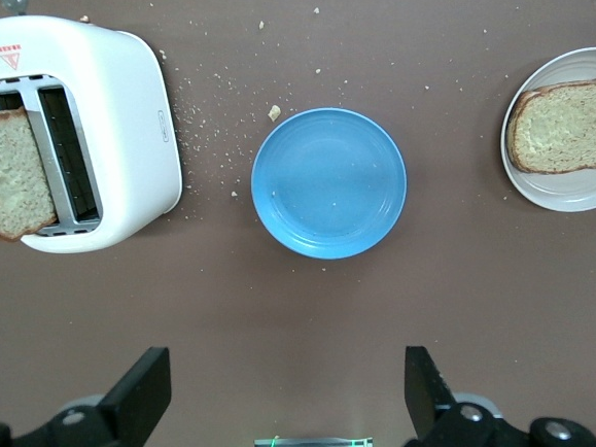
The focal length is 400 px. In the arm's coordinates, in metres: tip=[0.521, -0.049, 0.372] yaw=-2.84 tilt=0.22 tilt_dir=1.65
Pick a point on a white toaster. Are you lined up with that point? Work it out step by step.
White toaster: at (125, 117)
Going straight down, the gripper lands at: (320, 165)
Offset right in the picture ~ -0.187 m
Offset up in the picture ~ 0.075 m
Picture right, in the arm's axes = (cos(yaw), sin(yaw)) = (cos(-2.84), sin(-2.84)) = (-0.955, -0.297)
Picture up, in the arm's axes = (-sin(yaw), cos(yaw)) = (0.297, -0.955)
Move = offset right * picture right + offset up * picture up = -0.187 * (-0.955, -0.297) + 0.075 * (0.297, -0.955) = (0.201, -0.016) m
Goal = tip + move = (0.521, -0.049) + (0.201, -0.016) = (0.722, -0.065) m
Distance to move = sqrt(0.201**2 + (-0.016)**2) = 0.202 m
Lined up (within 0.02 m)? 0.202 >= 0.02, so no
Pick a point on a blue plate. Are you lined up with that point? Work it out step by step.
Blue plate: at (329, 181)
Going straight down, the gripper lands at: (320, 165)
Offset right in the picture ~ 0.013 m
Offset up in the picture ~ -0.022 m
Picture right, in the arm's axes = (cos(yaw), sin(yaw)) = (cos(-2.84), sin(-2.84)) = (-0.955, -0.297)
Picture up, in the arm's axes = (-sin(yaw), cos(yaw)) = (0.297, -0.955)
Move = offset right * picture right + offset up * picture up = 0.013 * (-0.955, -0.297) + (-0.022) * (0.297, -0.955) = (-0.019, 0.017) m
Goal = tip + move = (0.521, -0.049) + (-0.019, 0.017) = (0.502, -0.032) m
Distance to move = sqrt((-0.019)**2 + 0.017**2) = 0.025 m
Lined up (within 0.02 m)? 0.025 >= 0.02, so no
